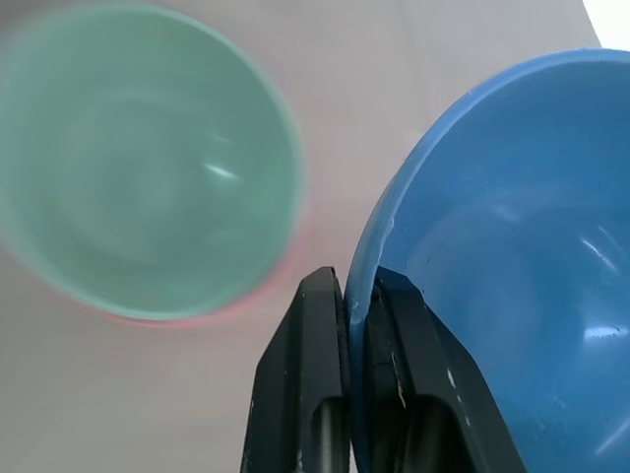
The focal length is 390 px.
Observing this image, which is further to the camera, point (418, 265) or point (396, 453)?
point (418, 265)

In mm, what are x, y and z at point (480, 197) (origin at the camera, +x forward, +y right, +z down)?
(122, 54, -12)

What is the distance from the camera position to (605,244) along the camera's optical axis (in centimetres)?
13.5

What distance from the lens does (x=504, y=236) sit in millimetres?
128

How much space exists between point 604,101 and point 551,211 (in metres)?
0.044

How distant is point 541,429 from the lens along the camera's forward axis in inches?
5.30

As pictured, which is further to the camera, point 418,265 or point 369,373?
point 418,265

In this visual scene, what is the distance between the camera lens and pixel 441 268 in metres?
0.122

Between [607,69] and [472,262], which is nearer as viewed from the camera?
[607,69]

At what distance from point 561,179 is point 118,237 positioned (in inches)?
7.75

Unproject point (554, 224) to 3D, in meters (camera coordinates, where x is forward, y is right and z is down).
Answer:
(0.132, 0.084, -0.004)

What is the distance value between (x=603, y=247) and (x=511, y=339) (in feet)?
0.153

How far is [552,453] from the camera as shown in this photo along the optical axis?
0.133 meters

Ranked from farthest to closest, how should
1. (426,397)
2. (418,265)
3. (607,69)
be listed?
(418,265) → (607,69) → (426,397)

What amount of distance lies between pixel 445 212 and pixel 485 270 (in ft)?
0.085

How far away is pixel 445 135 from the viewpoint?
0.252ft

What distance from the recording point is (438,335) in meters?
0.068

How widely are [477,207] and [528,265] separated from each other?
30mm

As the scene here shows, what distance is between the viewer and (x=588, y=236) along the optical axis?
13.4 centimetres

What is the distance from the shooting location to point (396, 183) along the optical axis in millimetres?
75

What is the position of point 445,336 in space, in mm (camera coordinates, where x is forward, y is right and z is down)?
(68, 24, 18)

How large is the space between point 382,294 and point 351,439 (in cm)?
2.7

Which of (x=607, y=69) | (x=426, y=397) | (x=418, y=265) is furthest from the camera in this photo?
(x=418, y=265)
